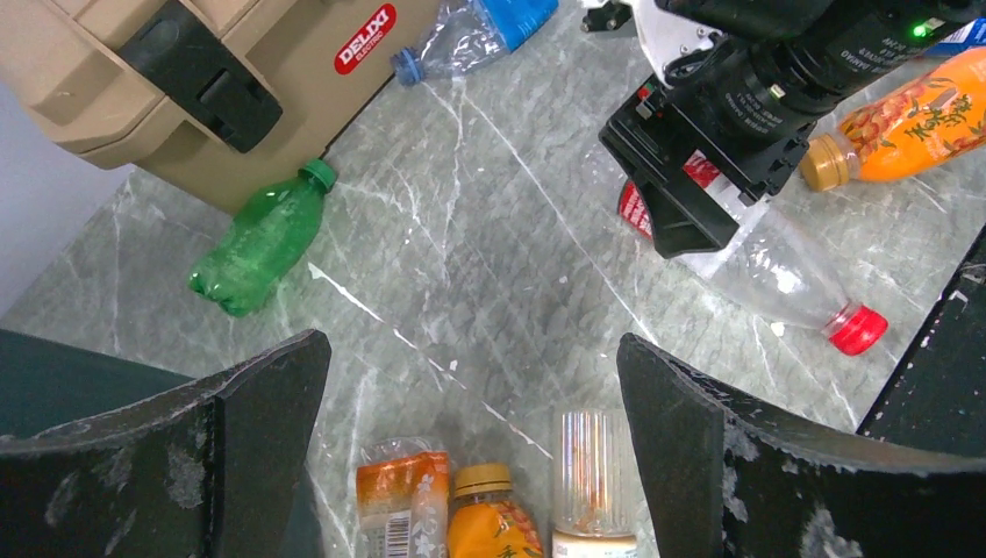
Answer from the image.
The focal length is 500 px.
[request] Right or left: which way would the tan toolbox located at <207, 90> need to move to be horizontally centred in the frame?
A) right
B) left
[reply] A) right
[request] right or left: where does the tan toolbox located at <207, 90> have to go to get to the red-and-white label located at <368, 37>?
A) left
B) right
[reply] B) right
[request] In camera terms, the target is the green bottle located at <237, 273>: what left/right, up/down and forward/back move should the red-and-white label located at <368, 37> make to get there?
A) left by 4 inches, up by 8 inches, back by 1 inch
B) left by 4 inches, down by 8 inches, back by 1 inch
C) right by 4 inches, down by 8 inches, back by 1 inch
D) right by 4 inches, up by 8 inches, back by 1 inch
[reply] B) left by 4 inches, down by 8 inches, back by 1 inch
